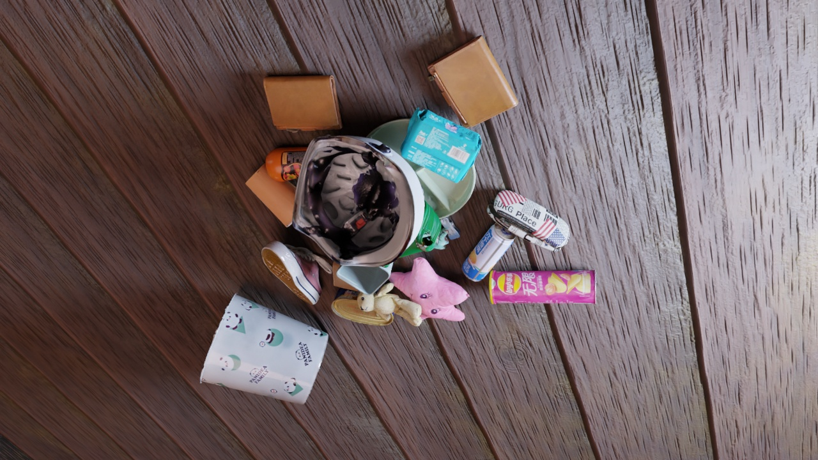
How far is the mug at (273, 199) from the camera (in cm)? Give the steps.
Edges: (249, 178), (291, 223)
True size across the view ≈ 12.7 cm
Size in the image = sqrt((291 - 249)^2 + (223 - 178)^2) = 62 px
Focal length ≈ 590 px
Depth = focal length * true size / size in the image = 590 * 12.7 / 62 = 120.9 cm
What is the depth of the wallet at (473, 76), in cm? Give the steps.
Edges: (454, 51), (491, 118)
True size across the view ≈ 12.8 cm
Size in the image = sqrt((491 - 454)^2 + (118 - 51)^2) = 77 px
Depth = focal length * true size / size in the image = 590 * 12.8 / 77 = 98.1 cm
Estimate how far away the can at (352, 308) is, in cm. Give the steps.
Edges: (334, 298), (391, 322)
True size across the view ≈ 14.4 cm
Size in the image = sqrt((391 - 334)^2 + (322 - 298)^2) = 62 px
Depth = focal length * true size / size in the image = 590 * 14.4 / 62 = 137.0 cm
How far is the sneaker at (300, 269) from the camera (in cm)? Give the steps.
Edges: (261, 252), (321, 286)
True size across the view ≈ 15.4 cm
Size in the image = sqrt((321 - 261)^2 + (286 - 252)^2) = 69 px
Depth = focal length * true size / size in the image = 590 * 15.4 / 69 = 131.7 cm
